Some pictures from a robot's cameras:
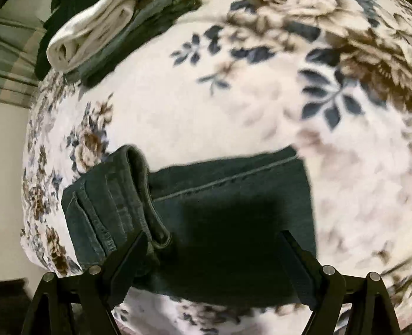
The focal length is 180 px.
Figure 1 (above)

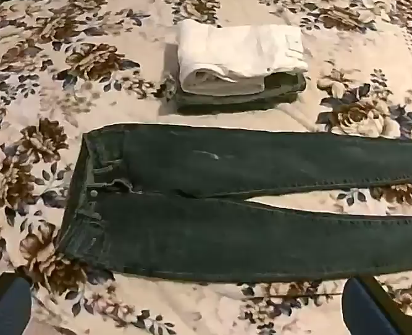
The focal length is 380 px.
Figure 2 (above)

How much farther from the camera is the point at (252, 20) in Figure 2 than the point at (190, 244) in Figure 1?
906 mm

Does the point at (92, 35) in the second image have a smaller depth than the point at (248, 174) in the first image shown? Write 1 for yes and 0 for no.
0

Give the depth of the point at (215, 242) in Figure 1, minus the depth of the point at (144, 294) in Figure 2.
-567 mm

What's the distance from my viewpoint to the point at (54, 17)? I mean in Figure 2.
About 1087 mm

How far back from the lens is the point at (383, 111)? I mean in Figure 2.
About 869 mm

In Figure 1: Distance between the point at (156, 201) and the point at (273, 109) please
About 127 mm

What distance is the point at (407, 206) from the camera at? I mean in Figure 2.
About 747 mm

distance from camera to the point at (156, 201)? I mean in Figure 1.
About 162 mm

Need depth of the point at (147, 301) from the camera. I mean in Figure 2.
About 698 mm

